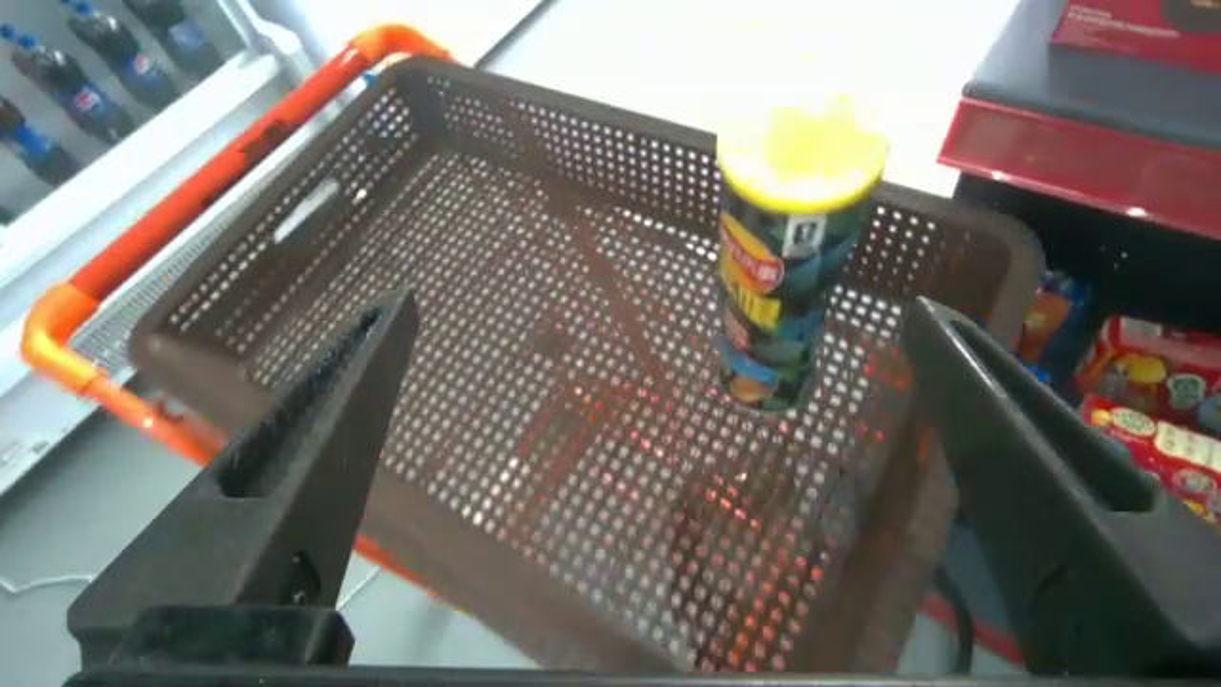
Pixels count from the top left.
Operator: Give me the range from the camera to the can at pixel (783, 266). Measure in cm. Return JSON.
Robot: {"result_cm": 29.1}
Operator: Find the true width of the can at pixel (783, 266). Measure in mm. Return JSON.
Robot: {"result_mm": 62}
